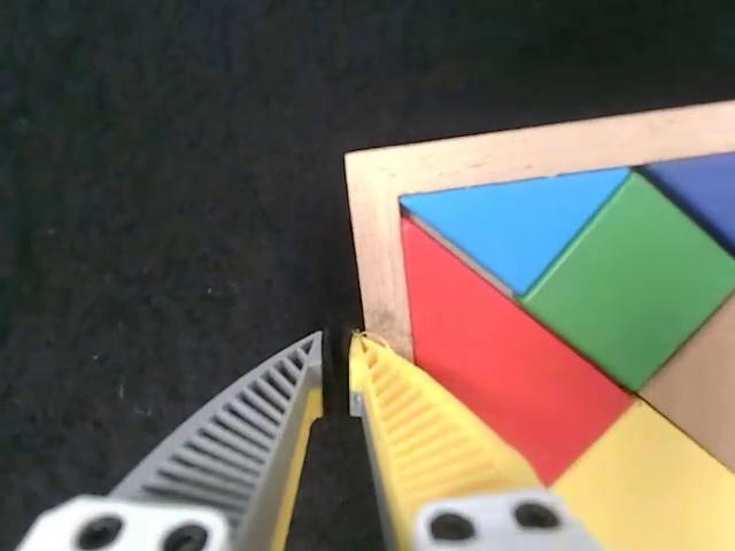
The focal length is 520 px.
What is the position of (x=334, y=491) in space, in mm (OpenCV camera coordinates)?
(-5, 56, 131)

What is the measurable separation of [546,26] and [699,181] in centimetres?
4.5

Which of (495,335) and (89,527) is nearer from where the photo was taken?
(89,527)

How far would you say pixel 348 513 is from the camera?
0.133 meters

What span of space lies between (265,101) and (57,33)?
1.72 inches

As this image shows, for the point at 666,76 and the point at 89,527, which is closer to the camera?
the point at 89,527

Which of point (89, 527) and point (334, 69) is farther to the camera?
point (334, 69)

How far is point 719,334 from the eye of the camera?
0.364 ft

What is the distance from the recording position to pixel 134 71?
108mm

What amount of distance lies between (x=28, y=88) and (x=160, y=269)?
4.5 cm

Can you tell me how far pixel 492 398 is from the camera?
114mm

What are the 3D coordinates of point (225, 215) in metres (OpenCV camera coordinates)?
(-0.028, -0.012, 0.114)

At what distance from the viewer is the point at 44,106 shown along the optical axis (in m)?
0.109

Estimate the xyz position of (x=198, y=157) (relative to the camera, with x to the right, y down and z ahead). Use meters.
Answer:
(-0.034, -0.024, 0.112)

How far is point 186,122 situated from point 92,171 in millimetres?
23

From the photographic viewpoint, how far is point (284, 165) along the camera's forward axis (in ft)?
0.368

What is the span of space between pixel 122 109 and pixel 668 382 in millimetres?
130

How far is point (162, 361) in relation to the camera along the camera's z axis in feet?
0.402

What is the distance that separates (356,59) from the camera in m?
0.108

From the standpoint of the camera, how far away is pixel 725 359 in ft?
0.369

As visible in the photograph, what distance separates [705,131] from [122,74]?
12.0 centimetres
